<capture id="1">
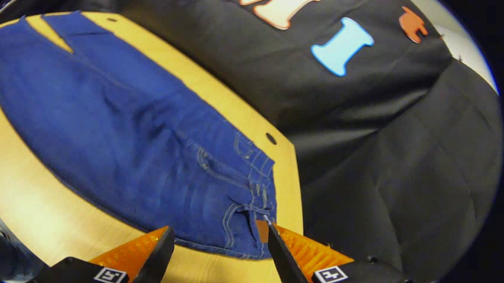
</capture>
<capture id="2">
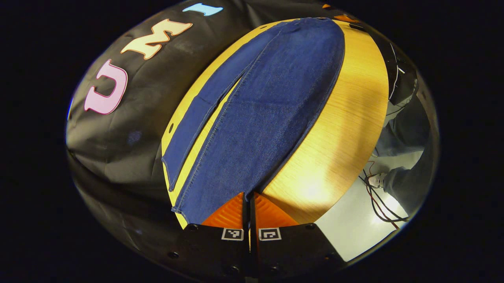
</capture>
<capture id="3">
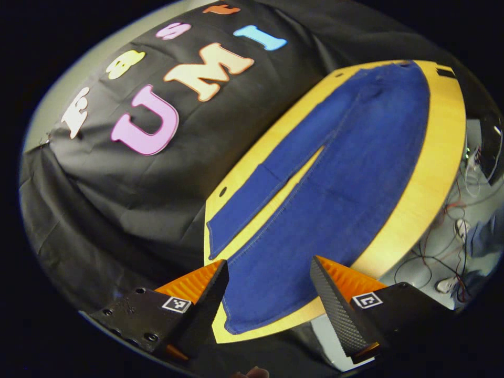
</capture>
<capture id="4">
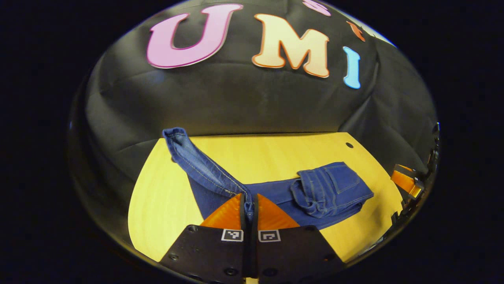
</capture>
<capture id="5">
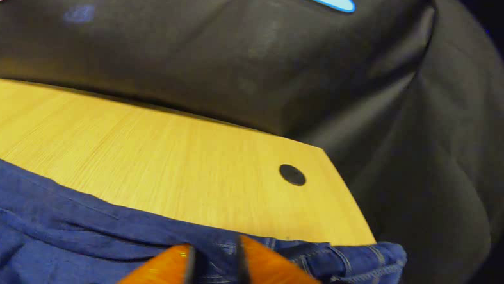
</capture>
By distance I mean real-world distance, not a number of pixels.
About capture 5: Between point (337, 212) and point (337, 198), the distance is 0.041 m.
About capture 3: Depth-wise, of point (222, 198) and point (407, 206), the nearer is point (407, 206).
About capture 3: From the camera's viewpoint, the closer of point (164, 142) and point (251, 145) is point (164, 142).
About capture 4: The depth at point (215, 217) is 0.084 m.
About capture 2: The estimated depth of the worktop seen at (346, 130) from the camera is 0.104 m.
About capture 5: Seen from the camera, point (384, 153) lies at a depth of 0.596 m.
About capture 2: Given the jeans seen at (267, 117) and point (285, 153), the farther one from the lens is the jeans seen at (267, 117).
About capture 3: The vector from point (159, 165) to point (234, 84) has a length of 0.524 m.
